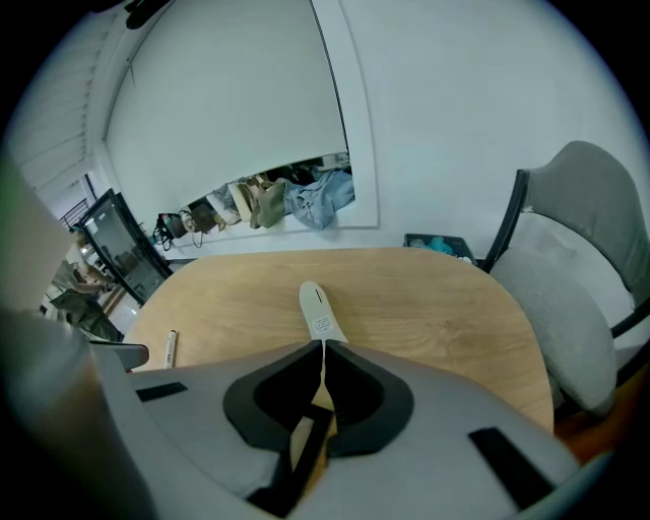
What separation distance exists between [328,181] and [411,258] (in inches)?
25.07

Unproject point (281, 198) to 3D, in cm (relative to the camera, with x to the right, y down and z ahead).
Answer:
(-22.4, -33.2, 75.2)

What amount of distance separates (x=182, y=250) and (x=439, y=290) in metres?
2.078

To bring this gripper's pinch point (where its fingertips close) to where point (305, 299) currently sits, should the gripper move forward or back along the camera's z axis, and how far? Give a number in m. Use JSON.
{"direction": "forward", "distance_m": 0.116}

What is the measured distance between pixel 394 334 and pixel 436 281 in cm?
12.1

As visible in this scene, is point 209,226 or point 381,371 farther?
point 209,226

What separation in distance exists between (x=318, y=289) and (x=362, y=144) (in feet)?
1.903

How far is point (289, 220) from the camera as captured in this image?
0.784 m

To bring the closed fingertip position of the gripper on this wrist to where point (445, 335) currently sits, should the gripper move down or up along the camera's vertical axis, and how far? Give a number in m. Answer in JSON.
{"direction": "down", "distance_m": 0.041}

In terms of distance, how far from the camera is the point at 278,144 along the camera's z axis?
28.28 inches

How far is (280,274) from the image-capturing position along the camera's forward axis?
0.316 m

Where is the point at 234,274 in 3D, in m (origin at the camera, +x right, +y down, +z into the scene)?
(-0.226, 0.030, 0.352)

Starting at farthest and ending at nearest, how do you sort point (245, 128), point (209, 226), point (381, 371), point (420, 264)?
point (209, 226), point (245, 128), point (420, 264), point (381, 371)

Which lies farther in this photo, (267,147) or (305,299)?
(267,147)

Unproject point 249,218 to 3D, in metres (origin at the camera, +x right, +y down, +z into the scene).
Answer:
(-0.451, -0.261, 0.850)

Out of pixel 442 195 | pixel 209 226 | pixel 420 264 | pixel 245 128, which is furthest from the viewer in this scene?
pixel 209 226

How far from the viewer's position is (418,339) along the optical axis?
16.5 centimetres

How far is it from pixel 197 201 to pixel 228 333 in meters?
1.490

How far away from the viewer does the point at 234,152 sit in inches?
30.74

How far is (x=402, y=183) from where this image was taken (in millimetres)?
558

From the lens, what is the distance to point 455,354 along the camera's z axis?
0.445 ft

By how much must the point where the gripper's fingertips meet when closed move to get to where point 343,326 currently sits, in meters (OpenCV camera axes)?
(0.033, 0.035, 0.097)

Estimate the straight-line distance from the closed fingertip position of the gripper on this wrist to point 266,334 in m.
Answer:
0.146

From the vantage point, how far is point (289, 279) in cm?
29.9

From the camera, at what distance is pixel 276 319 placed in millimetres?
233

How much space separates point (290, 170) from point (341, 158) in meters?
0.484

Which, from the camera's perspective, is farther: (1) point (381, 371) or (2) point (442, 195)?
(2) point (442, 195)
